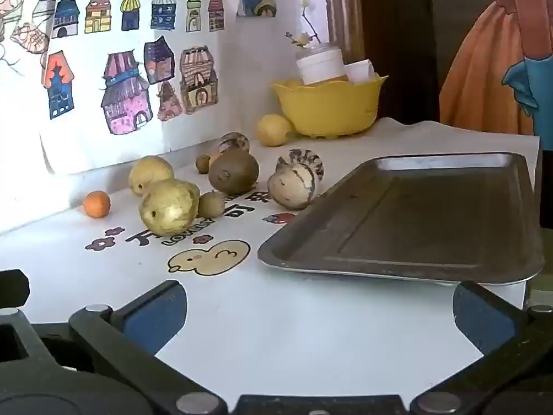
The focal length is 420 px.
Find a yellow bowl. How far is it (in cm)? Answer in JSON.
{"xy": [331, 109], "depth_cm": 68.5}
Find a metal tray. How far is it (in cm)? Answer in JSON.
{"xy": [457, 217], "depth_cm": 36.2}
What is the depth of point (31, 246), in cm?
35.1
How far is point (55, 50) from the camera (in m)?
0.408
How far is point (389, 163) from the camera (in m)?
0.526
